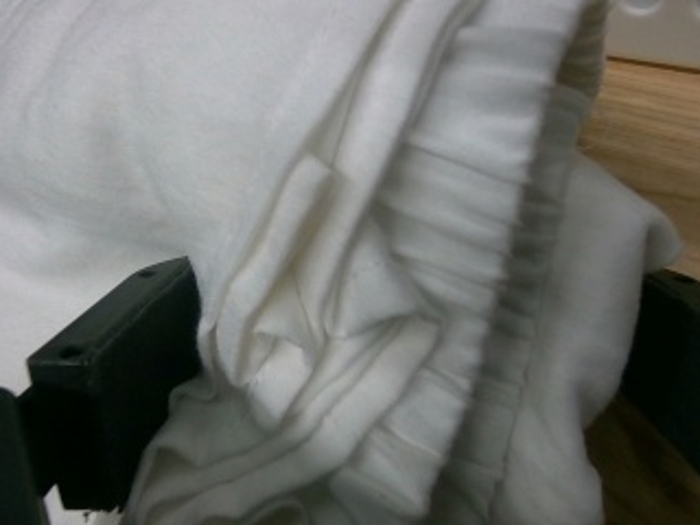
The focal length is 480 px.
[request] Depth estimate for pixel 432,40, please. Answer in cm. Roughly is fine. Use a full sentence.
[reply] The range from the camera to pixel 432,40 is 6 cm.
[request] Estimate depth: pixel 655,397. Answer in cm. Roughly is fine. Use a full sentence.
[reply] The camera is separated from pixel 655,397 by 8 cm.
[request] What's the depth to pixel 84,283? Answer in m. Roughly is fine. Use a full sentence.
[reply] The z-distance from the camera to pixel 84,283 is 0.10 m.
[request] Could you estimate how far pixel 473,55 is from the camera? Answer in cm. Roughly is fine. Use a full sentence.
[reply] Pixel 473,55 appears at a camera distance of 6 cm.
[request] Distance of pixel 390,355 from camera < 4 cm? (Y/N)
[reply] N
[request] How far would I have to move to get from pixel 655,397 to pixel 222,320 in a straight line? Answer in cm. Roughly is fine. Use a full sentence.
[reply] As the crow flies, pixel 655,397 to pixel 222,320 is 7 cm.
